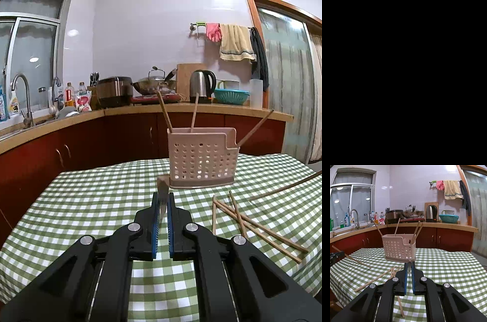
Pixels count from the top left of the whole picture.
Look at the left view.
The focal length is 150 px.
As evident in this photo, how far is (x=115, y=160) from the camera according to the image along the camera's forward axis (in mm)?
1030

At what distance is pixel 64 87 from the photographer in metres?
1.084

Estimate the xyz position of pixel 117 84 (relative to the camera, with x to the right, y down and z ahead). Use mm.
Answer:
(-313, -544, 959)

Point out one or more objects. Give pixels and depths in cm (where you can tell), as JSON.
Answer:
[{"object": "chopstick", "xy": [162, 189]}, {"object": "pink perforated utensil holder", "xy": [202, 157], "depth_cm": 35.6}, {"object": "kitchen counter", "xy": [139, 109], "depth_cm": 83.1}, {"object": "tablecloth", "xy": [89, 198], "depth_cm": 35.9}]

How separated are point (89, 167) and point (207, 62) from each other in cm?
122.7

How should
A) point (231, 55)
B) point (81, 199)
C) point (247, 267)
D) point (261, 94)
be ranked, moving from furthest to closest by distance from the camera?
1. point (231, 55)
2. point (261, 94)
3. point (81, 199)
4. point (247, 267)

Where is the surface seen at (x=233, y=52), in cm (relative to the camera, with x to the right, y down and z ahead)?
(58.2, -88.4, 90.7)

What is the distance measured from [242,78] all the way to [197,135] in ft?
3.706

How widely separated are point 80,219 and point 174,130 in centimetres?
31.4

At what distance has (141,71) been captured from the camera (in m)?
1.262

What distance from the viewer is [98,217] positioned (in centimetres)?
29.9

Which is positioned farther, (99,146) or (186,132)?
(99,146)

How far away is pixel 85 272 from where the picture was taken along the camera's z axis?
4.3 cm

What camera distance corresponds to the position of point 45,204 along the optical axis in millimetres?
326

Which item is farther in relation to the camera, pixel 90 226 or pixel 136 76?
pixel 136 76

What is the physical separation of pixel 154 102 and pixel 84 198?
733 mm

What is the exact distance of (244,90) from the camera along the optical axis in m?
1.064

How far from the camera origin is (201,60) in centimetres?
108.1
